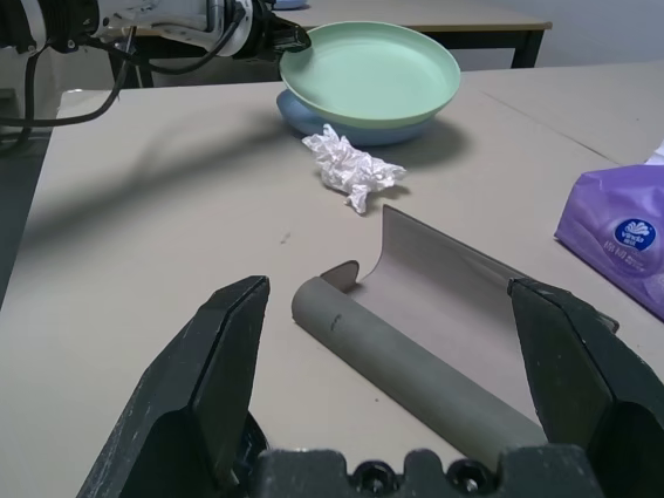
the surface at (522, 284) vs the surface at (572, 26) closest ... surface at (522, 284)
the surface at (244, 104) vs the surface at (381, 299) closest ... surface at (381, 299)
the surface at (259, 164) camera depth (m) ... 0.456
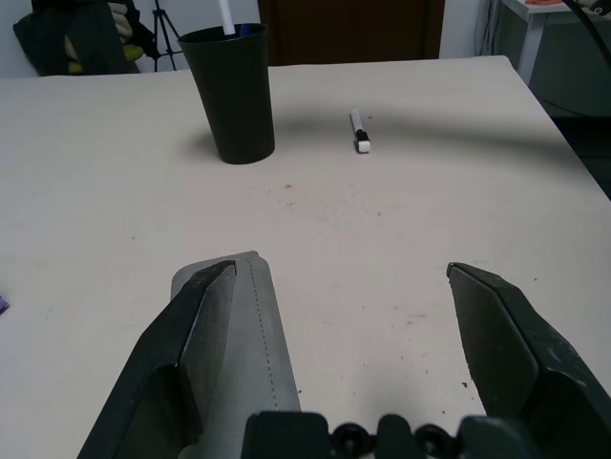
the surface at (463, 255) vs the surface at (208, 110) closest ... surface at (463, 255)
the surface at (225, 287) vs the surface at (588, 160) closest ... surface at (225, 287)
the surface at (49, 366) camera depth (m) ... 0.208
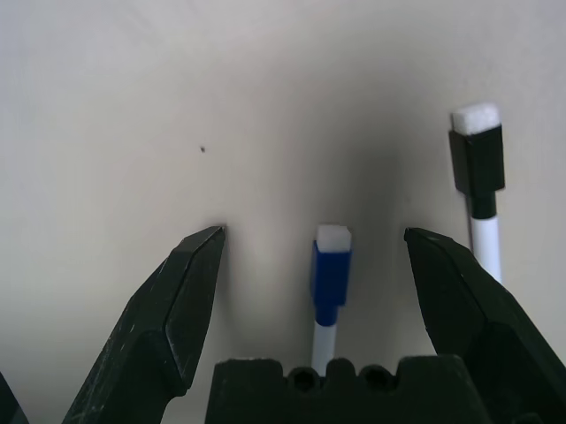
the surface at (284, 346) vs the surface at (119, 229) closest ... surface at (119, 229)
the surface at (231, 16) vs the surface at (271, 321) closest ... surface at (231, 16)
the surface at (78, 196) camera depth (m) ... 0.115
